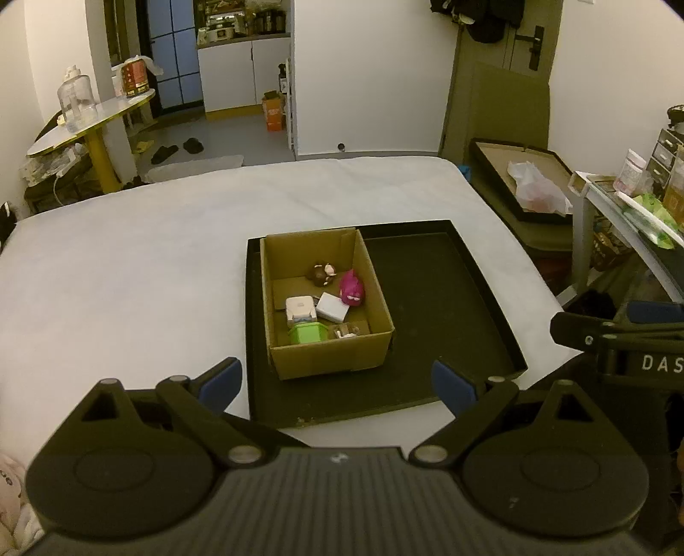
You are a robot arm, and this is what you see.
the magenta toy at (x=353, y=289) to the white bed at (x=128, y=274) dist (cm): 43.8
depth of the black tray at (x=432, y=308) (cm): 48.7
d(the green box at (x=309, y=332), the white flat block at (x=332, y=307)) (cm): 7.7
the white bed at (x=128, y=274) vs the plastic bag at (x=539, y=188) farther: plastic bag
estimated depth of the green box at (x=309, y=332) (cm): 39.0
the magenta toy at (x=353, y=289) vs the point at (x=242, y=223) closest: magenta toy at (x=353, y=289)
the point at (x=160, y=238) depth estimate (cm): 59.8
